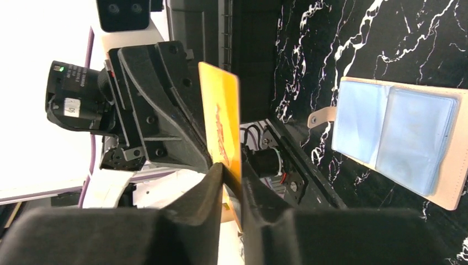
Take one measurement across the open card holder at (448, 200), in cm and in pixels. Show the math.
Real size ≈ 10.0 cm
Edge pixels: (377, 171), (423, 86)
Apparent size = √((423 - 377)² + (171 - 86)²) = 97 px
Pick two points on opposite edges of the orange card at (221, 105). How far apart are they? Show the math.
Real size ≈ 5.2 cm
Edge pixels: (217, 67), (229, 170)
Apparent size = √((229 - 217)² + (170 - 67)²) = 104 px
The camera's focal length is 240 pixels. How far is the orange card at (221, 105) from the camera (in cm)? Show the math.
Distance from the camera = focal length × real size / apparent size = 240 × 5.2 / 104 = 12.0 cm
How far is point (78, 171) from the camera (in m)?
0.72
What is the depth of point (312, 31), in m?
0.37
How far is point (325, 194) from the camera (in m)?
0.40
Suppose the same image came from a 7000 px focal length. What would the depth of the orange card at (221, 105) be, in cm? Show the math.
Distance from the camera = focal length × real size / apparent size = 7000 × 5.2 / 104 = 350.0 cm
